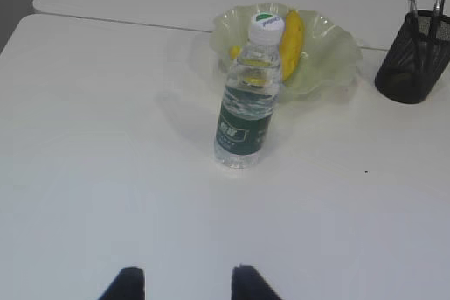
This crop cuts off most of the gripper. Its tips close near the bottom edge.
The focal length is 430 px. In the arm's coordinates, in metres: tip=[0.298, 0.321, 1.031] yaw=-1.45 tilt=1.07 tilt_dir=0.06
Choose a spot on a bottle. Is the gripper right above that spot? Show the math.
Bottle: at (253, 82)
Going straight down, the gripper lands: below the image
Error right in the image ~ 0.085 m
Error up in the image ~ 0.303 m
Image right, in the arm's axes = (cos(yaw), sin(yaw)) = (cos(-1.45), sin(-1.45)) = (0.121, -0.993)
Image up, in the arm's axes = (-sin(yaw), cos(yaw)) = (0.993, 0.121)
Move = error right * image right + error up * image up = 0.085 * (0.121, -0.993) + 0.303 * (0.993, 0.121) = (0.311, -0.048) m
Goal = tip + move = (0.298, 0.321) + (0.311, -0.048) = (0.609, 0.273) m
Length of the move = sqrt(0.311**2 + (-0.048)**2) = 0.315 m
Lined up (within 0.02 m)? 0.315 >= 0.02, so no
